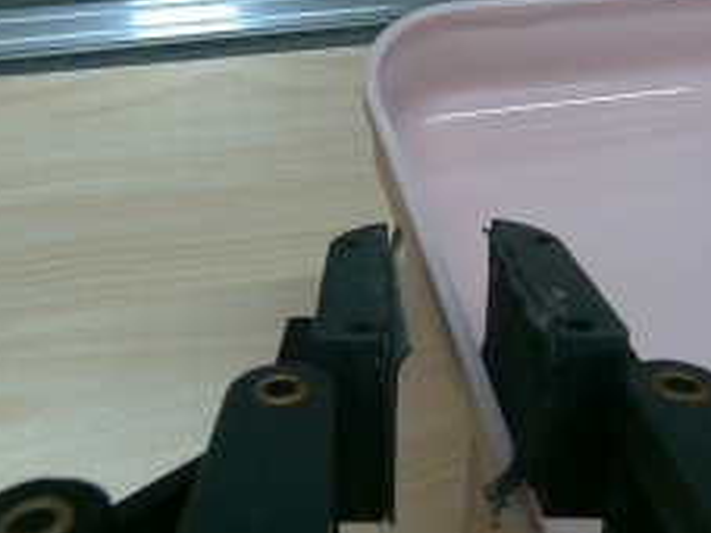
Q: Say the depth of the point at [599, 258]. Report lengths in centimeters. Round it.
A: around 17 cm
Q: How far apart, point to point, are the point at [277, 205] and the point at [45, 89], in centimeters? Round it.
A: around 9 cm
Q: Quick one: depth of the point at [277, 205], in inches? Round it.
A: around 9 in
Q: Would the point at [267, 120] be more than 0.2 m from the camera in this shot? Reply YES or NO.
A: YES
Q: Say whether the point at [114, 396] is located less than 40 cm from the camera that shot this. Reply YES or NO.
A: YES
